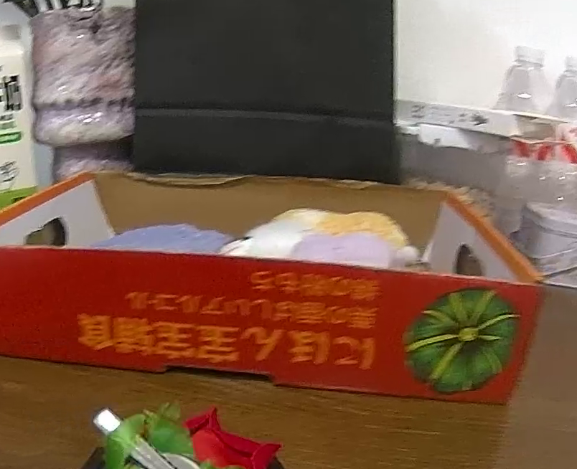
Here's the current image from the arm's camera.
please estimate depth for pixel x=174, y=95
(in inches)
20.2 in.
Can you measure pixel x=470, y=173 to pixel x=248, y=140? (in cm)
21.8 cm.
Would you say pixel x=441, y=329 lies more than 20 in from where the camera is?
No.
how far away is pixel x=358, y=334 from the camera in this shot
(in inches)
10.3 in.
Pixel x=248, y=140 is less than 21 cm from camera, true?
No.
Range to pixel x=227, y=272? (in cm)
25.5 cm.
